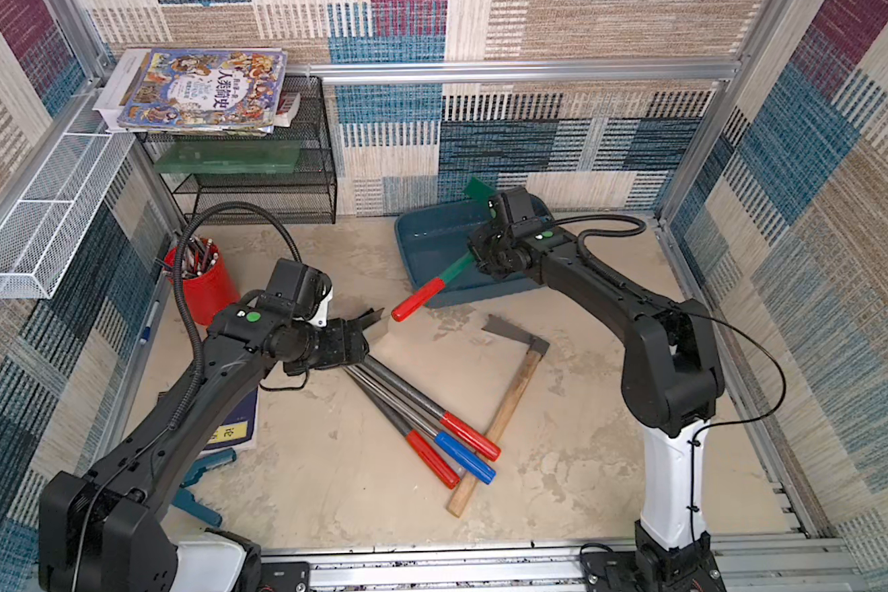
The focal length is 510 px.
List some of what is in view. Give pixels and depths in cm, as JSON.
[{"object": "green tray on shelf", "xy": [180, 156], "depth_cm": 101.0}, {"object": "wooden handle dark hoe", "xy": [537, 347], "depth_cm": 98.2}, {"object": "teal plastic clamp tool", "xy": [187, 501], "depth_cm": 81.9}, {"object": "chrome hoe blue grip", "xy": [465, 457], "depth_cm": 82.1}]
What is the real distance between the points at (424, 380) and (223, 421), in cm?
50.6
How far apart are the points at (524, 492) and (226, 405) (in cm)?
54.9
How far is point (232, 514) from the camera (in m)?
0.824
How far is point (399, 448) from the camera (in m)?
0.887
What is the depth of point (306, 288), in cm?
65.3
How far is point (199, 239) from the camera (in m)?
0.968
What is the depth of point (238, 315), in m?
0.574
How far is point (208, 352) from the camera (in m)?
0.530
